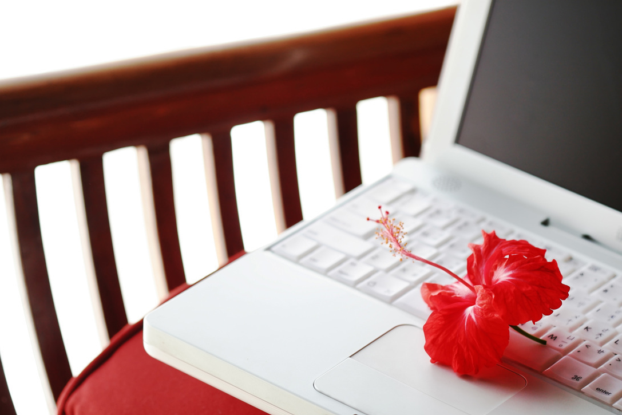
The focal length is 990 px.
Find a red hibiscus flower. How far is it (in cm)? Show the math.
Position in the image: (483, 298)
Endpoints: (427, 320), (560, 275)
Size in pixels = √((560 − 427)² + (320 − 275)²) = 140 px
True size ≈ 6.3 cm
Distance from the camera = focal length × true size ÷ size in pixels = 990 × 6.3 ÷ 140 = 44.5 cm
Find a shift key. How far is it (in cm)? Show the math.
Position in the image: (337, 238)
Endpoints: (305, 228), (369, 251)
Size in pixels = √((369 − 305)² + (251 − 228)²) = 68 px
True size ≈ 3.7 cm
Distance from the camera = focal length × true size ÷ size in pixels = 990 × 3.7 ÷ 68 = 53.9 cm
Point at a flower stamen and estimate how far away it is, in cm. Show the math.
Position in the image: (398, 245)
Endpoints: (368, 217), (472, 292)
Size in pixels = √((472 − 368)² + (292 − 217)²) = 128 px
True size ≈ 6.1 cm
Distance from the camera = focal length × true size ÷ size in pixels = 990 × 6.1 ÷ 128 = 47.2 cm
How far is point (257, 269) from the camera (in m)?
0.515
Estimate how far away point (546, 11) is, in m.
0.530
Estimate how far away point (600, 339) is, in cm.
47.2
